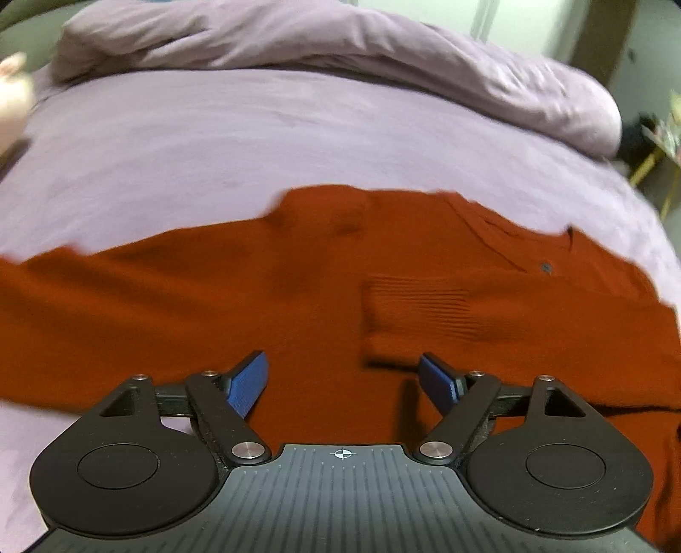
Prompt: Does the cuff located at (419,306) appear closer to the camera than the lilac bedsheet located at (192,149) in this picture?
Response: Yes

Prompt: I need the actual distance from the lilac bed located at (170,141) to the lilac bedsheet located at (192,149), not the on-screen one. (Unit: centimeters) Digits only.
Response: 4.3

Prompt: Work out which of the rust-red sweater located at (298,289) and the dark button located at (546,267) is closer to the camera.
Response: rust-red sweater

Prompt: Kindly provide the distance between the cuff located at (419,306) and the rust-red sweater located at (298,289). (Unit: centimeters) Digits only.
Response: 7.5

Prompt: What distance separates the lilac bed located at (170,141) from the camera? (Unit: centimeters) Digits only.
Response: 30.1

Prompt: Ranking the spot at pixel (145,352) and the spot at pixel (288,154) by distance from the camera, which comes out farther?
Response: spot at pixel (288,154)

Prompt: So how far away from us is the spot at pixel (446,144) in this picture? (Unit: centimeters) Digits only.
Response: 38.9

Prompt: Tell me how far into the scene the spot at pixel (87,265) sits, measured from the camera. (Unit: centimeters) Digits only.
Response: 16.1

